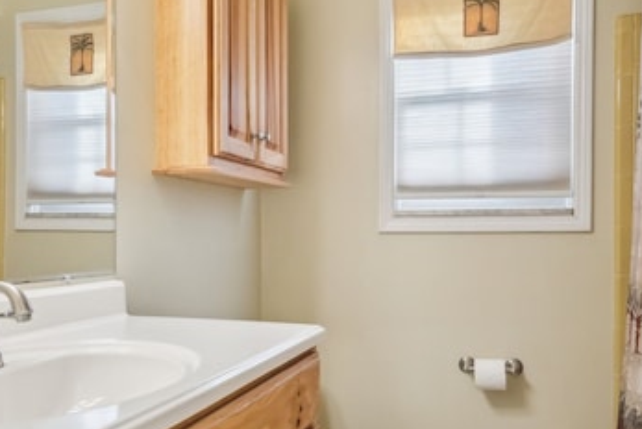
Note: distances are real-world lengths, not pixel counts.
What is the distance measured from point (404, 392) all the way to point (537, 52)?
1.35m

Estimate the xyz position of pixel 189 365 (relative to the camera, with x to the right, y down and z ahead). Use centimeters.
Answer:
(-23, 26, 101)

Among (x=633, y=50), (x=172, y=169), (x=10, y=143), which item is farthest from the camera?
(x=633, y=50)

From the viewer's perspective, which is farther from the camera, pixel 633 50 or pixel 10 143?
pixel 633 50

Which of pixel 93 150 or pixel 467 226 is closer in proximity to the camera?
pixel 93 150

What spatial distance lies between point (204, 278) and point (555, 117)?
1371 millimetres

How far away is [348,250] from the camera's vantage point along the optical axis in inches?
93.0

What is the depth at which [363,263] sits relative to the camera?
234cm

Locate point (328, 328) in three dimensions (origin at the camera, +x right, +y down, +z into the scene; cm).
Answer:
(3, 46, 238)

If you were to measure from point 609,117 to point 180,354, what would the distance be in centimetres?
173

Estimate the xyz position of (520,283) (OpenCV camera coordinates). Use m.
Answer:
(0.72, 0.25, 2.17)

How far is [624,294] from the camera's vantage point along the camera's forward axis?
2070 mm

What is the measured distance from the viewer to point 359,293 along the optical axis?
2344 mm

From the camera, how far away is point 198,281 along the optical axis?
1977 millimetres

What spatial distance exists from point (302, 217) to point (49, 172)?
3.92 ft

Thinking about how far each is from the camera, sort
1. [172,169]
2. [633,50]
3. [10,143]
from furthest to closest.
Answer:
[633,50] → [172,169] → [10,143]

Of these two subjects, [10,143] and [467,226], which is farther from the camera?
[467,226]

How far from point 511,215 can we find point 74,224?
4.93 feet

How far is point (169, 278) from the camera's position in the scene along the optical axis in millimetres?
1806

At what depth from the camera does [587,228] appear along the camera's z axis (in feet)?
6.95

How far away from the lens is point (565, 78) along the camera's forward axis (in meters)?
2.17

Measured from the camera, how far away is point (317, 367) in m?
1.37

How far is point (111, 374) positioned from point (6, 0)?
2.72 feet
